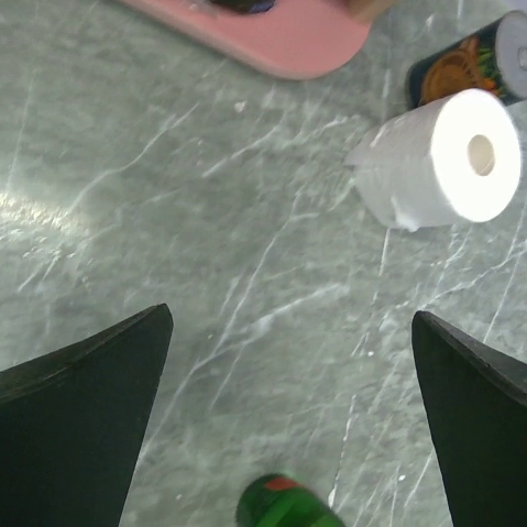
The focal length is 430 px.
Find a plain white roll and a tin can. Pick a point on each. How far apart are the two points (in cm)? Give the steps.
Plain white roll: pixel (441, 165), depth ≈ 33.1 cm
Tin can: pixel (500, 59), depth ≈ 35.4 cm
Difference in the image plane ≈ 10.9 cm
Depth difference = 35.4 - 33.1 = 2.3 cm
Straight-line distance = √(difference in the image plane² + depth difference²) = √(10.9² + 2.3²) = 11.1 cm
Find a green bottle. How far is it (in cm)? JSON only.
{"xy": [275, 501], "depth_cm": 32.9}
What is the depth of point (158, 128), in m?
0.321
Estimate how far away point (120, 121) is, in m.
0.308
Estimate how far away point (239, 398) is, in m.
0.357
